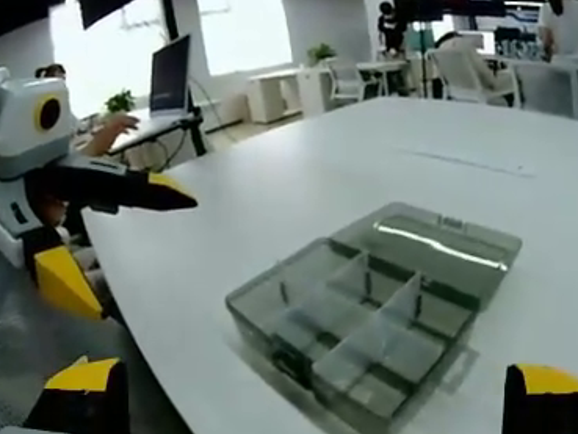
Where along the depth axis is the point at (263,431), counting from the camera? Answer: 190 millimeters, roughly.
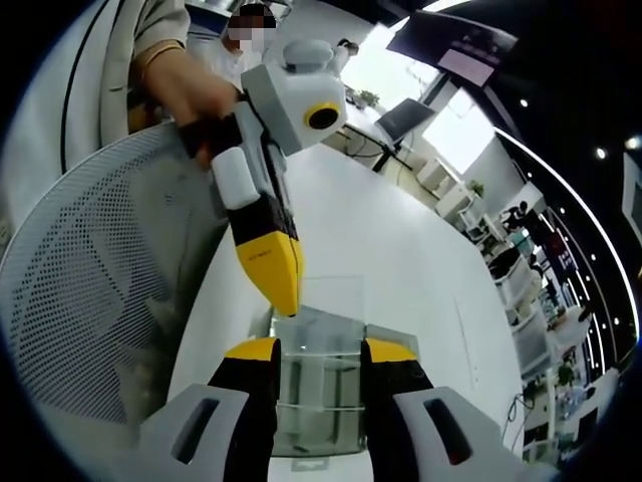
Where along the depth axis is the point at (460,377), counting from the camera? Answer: 320 millimeters, roughly.
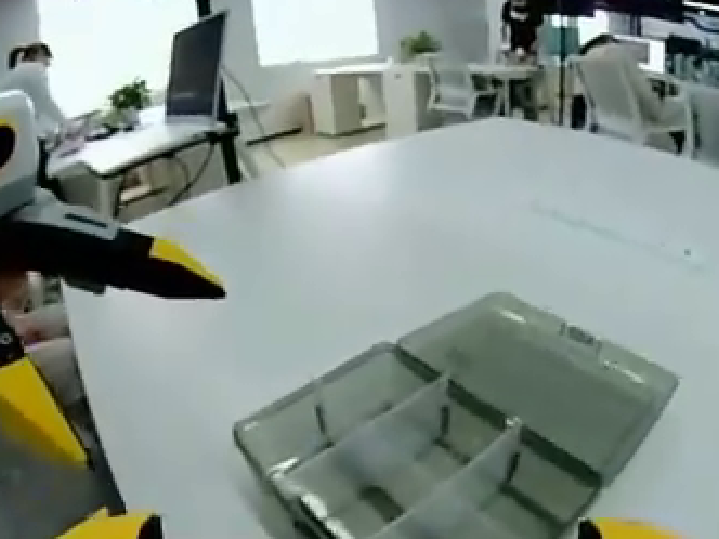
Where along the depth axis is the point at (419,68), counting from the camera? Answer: 3527 millimeters, roughly.
